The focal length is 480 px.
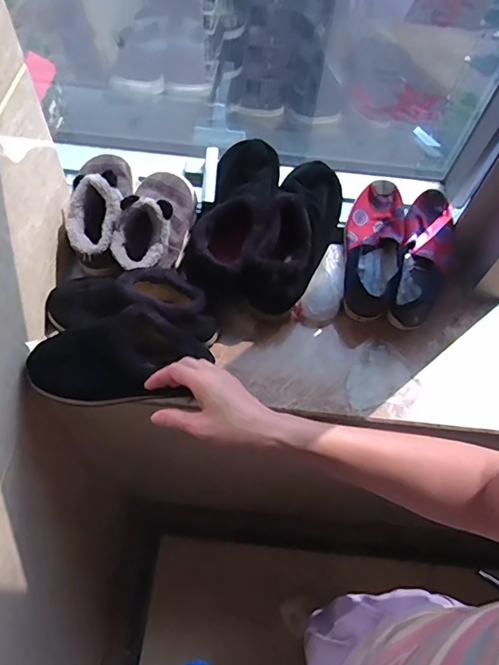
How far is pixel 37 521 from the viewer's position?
1199mm

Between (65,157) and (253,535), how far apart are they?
3.544 ft

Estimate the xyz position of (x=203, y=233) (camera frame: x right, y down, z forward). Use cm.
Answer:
(-6.5, -14.0, 67.8)

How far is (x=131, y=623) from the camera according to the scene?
1239 millimetres

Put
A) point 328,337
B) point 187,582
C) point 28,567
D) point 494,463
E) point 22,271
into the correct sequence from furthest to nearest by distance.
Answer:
point 187,582 → point 28,567 → point 328,337 → point 22,271 → point 494,463

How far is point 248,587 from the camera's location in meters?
1.323

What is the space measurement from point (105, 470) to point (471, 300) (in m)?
0.971

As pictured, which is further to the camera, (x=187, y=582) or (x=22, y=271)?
(x=187, y=582)

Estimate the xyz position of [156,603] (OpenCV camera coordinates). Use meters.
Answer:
(-0.247, 0.719, 1.268)

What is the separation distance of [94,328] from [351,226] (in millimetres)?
415

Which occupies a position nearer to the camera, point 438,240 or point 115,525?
point 438,240

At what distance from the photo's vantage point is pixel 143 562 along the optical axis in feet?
4.192

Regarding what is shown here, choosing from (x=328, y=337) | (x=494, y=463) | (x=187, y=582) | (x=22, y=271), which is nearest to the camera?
(x=494, y=463)

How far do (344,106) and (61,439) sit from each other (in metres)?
0.999

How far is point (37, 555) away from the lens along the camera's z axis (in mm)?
1189

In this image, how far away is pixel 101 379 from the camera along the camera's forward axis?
2.068 ft

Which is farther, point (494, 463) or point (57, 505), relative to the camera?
point (57, 505)

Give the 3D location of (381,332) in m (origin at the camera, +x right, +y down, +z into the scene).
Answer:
(0.196, -0.001, 0.713)

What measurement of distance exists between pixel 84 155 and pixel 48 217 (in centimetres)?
21.5

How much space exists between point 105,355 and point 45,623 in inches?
36.86

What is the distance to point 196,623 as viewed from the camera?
1268 millimetres

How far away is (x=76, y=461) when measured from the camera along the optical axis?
1.223m

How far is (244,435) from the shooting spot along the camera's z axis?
0.465 m
